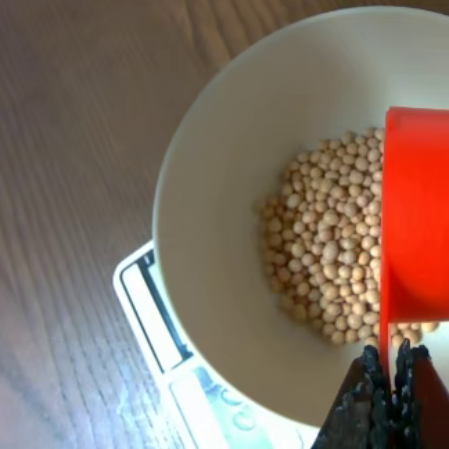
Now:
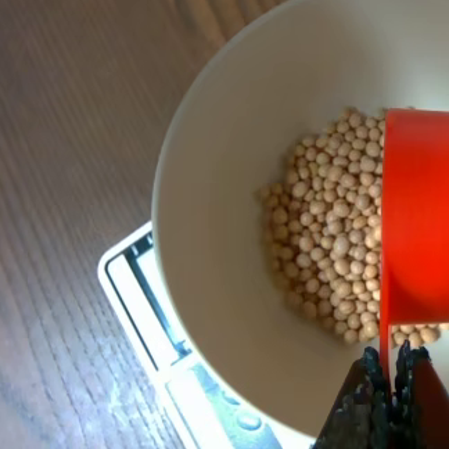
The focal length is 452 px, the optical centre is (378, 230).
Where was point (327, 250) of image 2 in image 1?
[317, 256]
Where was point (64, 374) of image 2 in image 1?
[79, 377]
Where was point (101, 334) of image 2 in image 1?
[114, 339]
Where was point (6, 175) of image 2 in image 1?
[39, 194]
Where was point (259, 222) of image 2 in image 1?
[256, 231]
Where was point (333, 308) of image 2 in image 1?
[322, 310]
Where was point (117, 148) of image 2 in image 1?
[137, 170]
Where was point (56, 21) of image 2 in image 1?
[90, 59]
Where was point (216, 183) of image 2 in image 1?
[215, 193]
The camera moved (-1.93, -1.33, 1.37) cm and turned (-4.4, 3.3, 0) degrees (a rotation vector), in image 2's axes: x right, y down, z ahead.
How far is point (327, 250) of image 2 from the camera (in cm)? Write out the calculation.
Same point in image 1: (317, 256)
Lens distortion: small
Without the rotation = (317, 256) rotated by (4.4, -3.3, 0) degrees = (290, 221)
Disparity in x = 290 - 327 = -37 px
Pixels from centre = 290 - 378 = -88 px
Depth = (focal length * move right - pixels from centre * move ahead) / disparity = (452 * (-1.93) - (-88) * 1.37) / (-37) = (-872.36 - (-120.56)) / (-37) = -751.8 / (-37) = 20.3 cm
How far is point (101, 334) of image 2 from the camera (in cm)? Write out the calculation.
Same point in image 1: (114, 339)
Lens distortion: small
Without the rotation = (114, 339) rotated by (4.4, -3.3, 0) degrees = (82, 306)
Disparity in y = 306 - 334 = -28 px
Pixels from centre = 306 - 230 = 76 px
Depth = (focal length * move down - pixels from centre * move ahead) / disparity = (452 * (-1.33) - 76 * 1.37) / (-28) = (-601.16 - 104.12) / (-28) = -705.28 / (-28) = 25.2 cm
